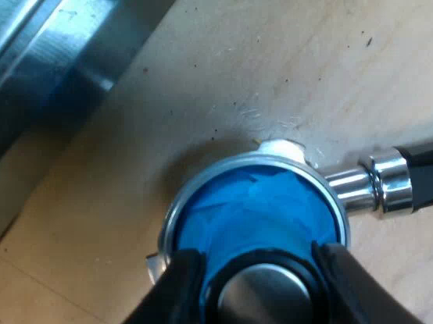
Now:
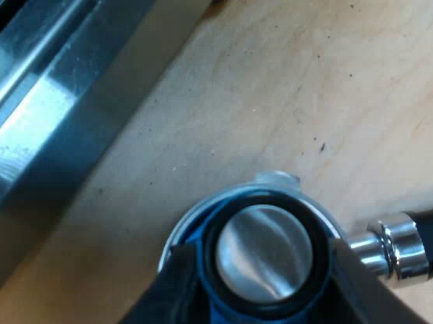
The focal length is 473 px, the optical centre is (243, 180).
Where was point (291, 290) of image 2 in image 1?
moved
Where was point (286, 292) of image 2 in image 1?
moved
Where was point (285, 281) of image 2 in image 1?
moved
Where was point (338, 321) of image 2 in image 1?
on the gripper
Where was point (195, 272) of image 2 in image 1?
on the gripper
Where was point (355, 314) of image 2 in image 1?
on the gripper
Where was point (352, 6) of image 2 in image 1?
out of view
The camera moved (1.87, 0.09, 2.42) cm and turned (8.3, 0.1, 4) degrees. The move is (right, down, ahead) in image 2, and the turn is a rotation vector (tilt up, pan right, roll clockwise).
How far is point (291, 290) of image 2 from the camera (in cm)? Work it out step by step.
Same point in image 1: it moved, so can't triangulate
Depth by eye: about 8.6 cm
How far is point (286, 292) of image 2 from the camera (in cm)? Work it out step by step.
Same point in image 1: it moved, so can't triangulate
Depth by eye: about 8.6 cm
